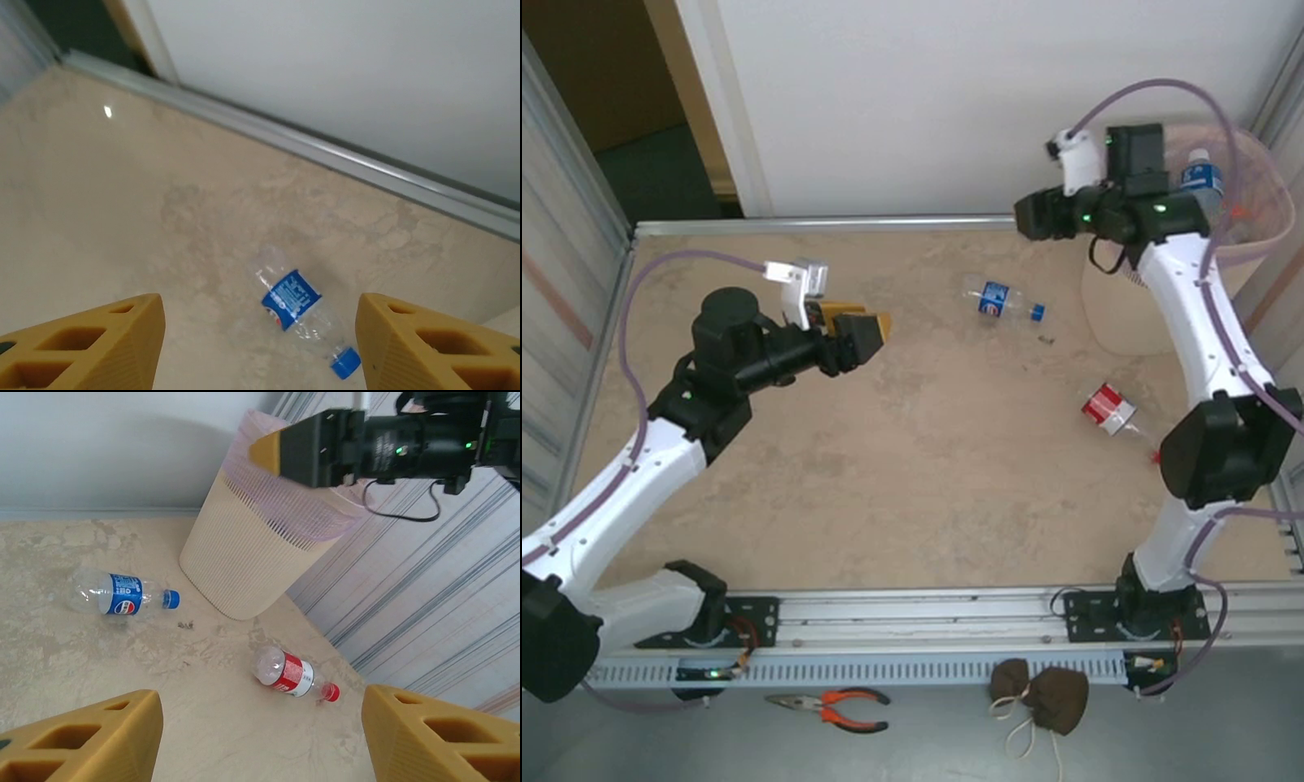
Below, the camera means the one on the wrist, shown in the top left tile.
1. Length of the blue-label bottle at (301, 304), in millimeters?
163 millimeters
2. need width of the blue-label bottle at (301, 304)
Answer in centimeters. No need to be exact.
5 centimeters
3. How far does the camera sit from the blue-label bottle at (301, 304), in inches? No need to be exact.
13 inches
